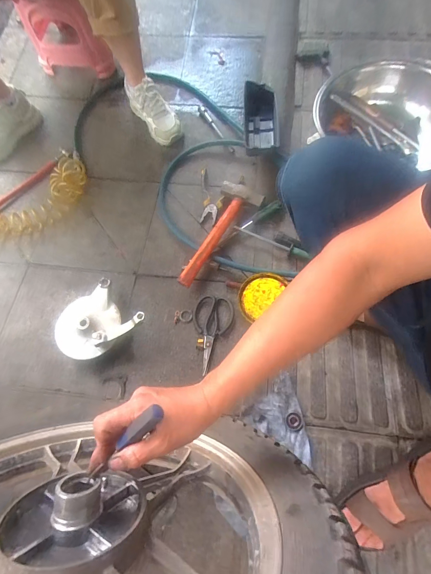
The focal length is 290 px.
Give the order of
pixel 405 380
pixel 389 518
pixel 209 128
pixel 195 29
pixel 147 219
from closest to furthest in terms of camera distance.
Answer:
pixel 389 518 < pixel 405 380 < pixel 147 219 < pixel 209 128 < pixel 195 29

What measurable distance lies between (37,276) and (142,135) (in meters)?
0.520

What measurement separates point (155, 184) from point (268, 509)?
798mm

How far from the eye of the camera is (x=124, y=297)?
721mm

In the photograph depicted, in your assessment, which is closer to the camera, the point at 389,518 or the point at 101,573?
the point at 101,573

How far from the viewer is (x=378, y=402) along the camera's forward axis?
1.906 ft

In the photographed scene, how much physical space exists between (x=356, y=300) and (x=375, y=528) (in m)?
0.442

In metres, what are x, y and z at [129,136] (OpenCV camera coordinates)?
(-0.268, -0.469, 0.897)

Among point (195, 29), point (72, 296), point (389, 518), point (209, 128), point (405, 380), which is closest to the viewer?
point (389, 518)

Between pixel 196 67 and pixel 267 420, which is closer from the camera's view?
pixel 267 420

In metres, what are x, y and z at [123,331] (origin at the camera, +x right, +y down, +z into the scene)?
(-0.194, 0.093, 0.607)

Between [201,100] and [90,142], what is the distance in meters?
0.375

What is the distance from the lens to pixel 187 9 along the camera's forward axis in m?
1.018

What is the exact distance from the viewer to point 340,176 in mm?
352

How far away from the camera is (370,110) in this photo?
0.823 meters

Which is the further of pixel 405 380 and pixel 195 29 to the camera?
pixel 195 29

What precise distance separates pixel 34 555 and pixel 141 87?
3.134ft

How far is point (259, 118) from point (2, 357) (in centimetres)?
92.9

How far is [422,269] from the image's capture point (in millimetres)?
269

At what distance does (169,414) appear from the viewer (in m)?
0.309

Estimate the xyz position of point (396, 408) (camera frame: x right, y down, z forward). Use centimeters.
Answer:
(36.2, 24.3, 57.8)

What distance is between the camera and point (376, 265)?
284 millimetres

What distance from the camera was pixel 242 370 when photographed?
1.069 feet
